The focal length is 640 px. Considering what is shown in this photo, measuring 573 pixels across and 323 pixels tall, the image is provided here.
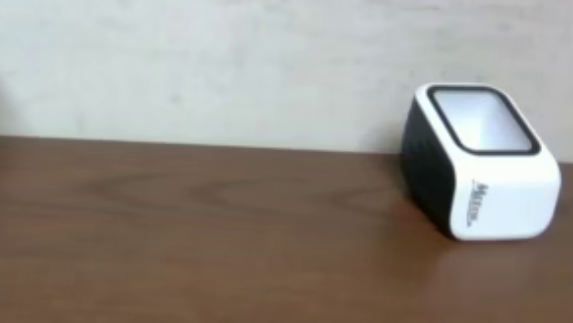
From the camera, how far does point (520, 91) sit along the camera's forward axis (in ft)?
2.176

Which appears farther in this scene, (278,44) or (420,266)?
(278,44)

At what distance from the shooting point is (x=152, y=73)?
1.934ft

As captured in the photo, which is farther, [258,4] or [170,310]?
[258,4]

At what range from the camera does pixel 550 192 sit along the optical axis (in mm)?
521

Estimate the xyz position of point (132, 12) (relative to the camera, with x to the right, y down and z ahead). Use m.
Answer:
(-0.136, -0.130, 0.565)

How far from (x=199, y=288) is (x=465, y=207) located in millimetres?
214

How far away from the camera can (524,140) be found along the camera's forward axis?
0.540m

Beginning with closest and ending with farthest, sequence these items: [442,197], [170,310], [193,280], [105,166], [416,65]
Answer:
1. [170,310]
2. [193,280]
3. [442,197]
4. [105,166]
5. [416,65]

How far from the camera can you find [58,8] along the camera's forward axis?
0.551 meters

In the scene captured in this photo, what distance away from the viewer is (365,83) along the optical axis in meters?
0.631

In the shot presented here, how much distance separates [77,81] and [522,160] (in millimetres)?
377

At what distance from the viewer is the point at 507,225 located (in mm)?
521

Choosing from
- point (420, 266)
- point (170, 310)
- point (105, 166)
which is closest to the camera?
point (170, 310)

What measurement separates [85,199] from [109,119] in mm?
125

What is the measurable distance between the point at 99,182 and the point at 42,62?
0.427 feet

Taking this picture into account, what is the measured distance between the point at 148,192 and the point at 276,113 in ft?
0.528

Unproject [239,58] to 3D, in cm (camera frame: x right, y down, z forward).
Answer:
(-4.6, -9.3, 59.9)

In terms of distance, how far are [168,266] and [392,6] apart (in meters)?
0.320

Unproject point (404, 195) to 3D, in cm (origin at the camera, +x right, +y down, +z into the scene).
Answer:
(9.9, 3.2, 58.2)

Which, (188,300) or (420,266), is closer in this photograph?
(188,300)

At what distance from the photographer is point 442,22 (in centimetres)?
62.1

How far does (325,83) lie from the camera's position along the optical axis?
24.57 inches
